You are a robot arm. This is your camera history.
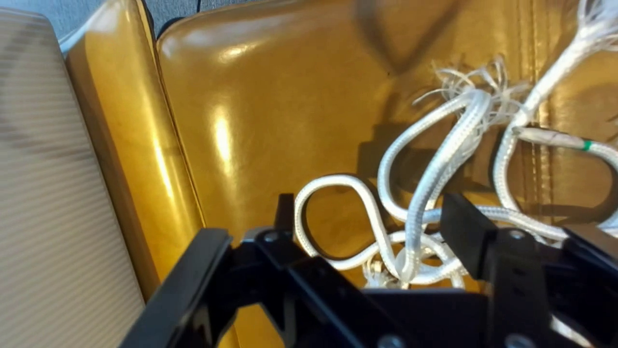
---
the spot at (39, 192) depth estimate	26.0 cm
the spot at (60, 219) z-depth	27.3 cm
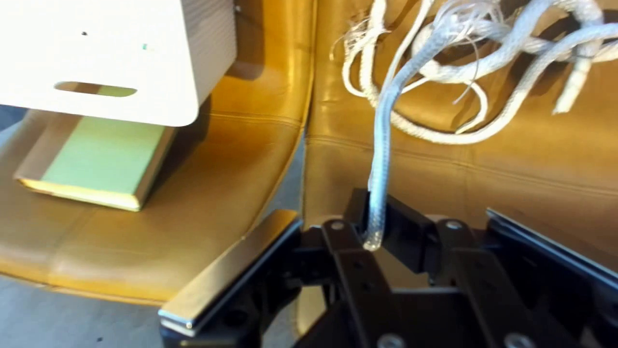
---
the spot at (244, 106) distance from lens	48.6 cm
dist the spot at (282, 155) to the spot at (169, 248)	16.7 cm
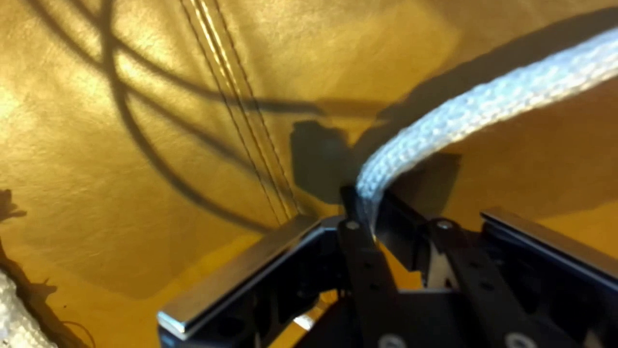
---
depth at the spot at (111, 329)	20.7 cm
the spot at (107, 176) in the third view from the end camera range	30.7 cm
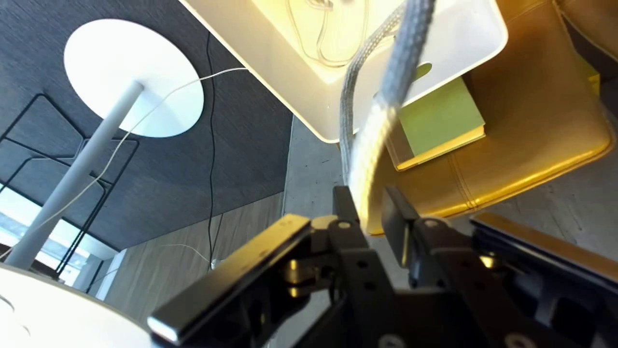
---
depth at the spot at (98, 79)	151.7 cm
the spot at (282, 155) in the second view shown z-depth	43.5 cm
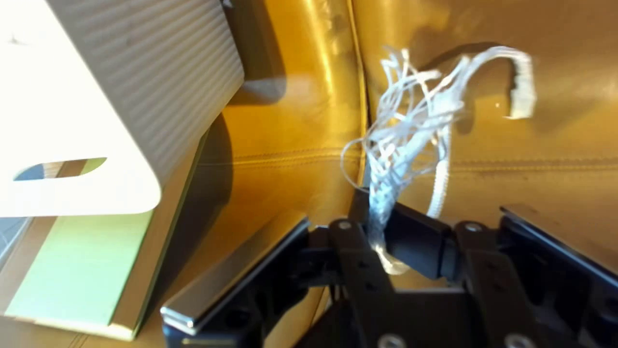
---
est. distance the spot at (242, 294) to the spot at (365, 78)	22.5 cm
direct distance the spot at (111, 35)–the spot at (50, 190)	11.8 cm
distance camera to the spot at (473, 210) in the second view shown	41.9 cm
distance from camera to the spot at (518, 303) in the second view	8.1 cm
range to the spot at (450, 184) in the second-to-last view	53.0 cm
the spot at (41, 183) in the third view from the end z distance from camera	16.2 cm
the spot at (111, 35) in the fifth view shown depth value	17.2 cm
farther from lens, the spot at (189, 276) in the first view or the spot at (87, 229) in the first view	The spot at (87, 229) in the first view
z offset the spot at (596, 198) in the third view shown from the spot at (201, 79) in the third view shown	2.7 cm
